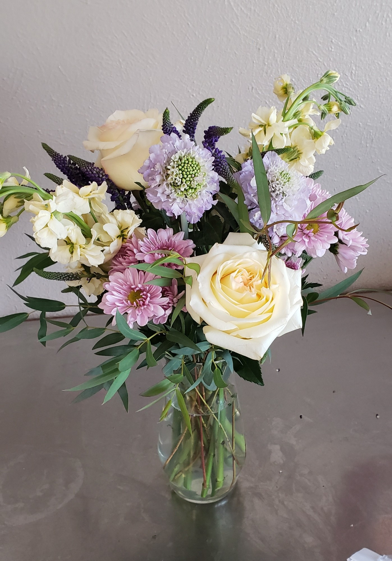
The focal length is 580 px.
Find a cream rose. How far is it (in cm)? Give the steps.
Location: (243, 296)
Opposite edges: (208, 252), (277, 336)
Size in pixels = √((277 - 208)² + (336 - 252)²) = 109 px
True size ≈ 10.0 cm
Depth = focal length × true size / size in pixels = 580 × 10.0 / 109 = 53.2 cm
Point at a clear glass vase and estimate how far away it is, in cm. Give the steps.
Location: (205, 445)
Opposite edges: (195, 502), (215, 387)
Size in pixels = √((215 - 195)² + (502 - 387)²) = 117 px
True size ≈ 15.6 cm
Depth = focal length × true size / size in pixels = 580 × 15.6 / 117 = 77.3 cm
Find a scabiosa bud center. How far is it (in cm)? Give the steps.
Location: (185, 174)
Opposite edges: (177, 152), (194, 198)
Size in pixels = √((194 - 177)² + (198 - 152)²) = 49 px
True size ≈ 4.6 cm
Depth = focal length × true size / size in pixels = 580 × 4.6 / 49 = 54.4 cm
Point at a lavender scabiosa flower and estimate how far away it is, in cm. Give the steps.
Location: (280, 192)
Opposite edges: (263, 157), (284, 238)
Size in pixels = √((284 - 263)² + (238 - 157)²) = 84 px
True size ≈ 8.1 cm
Depth = focal length × true size / size in pixels = 580 × 8.1 / 84 = 55.9 cm
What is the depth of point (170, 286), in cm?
59.4
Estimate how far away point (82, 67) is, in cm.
90.5
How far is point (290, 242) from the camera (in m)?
0.584
